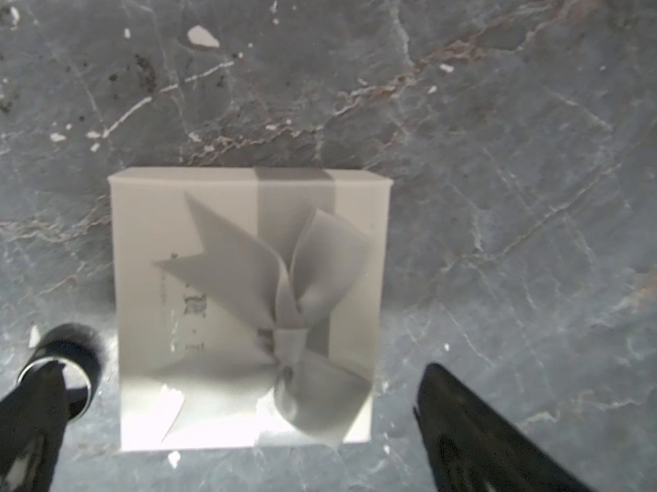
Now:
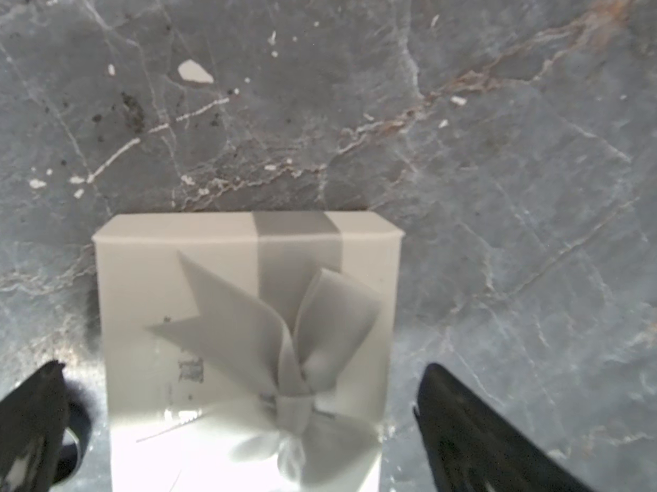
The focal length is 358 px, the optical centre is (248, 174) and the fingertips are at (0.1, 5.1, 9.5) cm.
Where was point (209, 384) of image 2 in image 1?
[212, 319]
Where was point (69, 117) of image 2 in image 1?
[88, 76]
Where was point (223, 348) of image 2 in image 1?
[224, 284]
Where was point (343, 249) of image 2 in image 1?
[337, 195]
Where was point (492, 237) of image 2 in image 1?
[480, 199]
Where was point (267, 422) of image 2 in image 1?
[265, 356]
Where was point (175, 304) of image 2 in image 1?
[181, 242]
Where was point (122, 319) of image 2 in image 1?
[132, 257]
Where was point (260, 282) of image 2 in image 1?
[260, 223]
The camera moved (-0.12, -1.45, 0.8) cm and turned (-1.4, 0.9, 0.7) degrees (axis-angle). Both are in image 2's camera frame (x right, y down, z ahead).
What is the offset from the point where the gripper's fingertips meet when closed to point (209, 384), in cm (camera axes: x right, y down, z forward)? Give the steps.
In image 1: (212, 319)
Lens distortion: small
With the camera's turn undone = (212, 319) rotated by (1.4, -0.9, -0.7) degrees = (208, 310)
Shift in y = 310 - 384 = -74 px
Pixels from centre = 310 - 174 = 136 px
Depth = (focal length * move down - pixels from centre * move ahead) / shift = (358 * (-1.45) - 136 * 0.8) / (-74) = (-519.1 - 108.8) / (-74) = -627.9 / (-74) = 8.5 cm
Right of the camera: about -0.9 cm
Down from the camera: about 4.7 cm
From the fingertips = (right, down, depth) - fingertips = (-0.9, 4.7, 8.5) - (0.1, 5.1, 9.5) = (-1.0, -0.4, -1.0) cm
Between the fingers? yes
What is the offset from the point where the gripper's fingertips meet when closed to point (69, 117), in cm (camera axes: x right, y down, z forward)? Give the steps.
In image 1: (88, 76)
Lens distortion: small, but non-square pixels can throw off triangulation
Estimated depth: about 9.4 cm
Right of the camera = (x - centre x) * depth / focal length = (69 - 248) * 9.4 / 358 = -4.7 cm
Down from the camera = (y - centre y) * depth / focal length = (117 - 174) * 9.4 / 358 = -1.5 cm
From the fingertips = (right, down, depth) - fingertips = (-4.7, -1.5, 9.4) - (0.1, 5.1, 9.5) = (-4.8, -6.6, -0.1) cm
Between the fingers? no
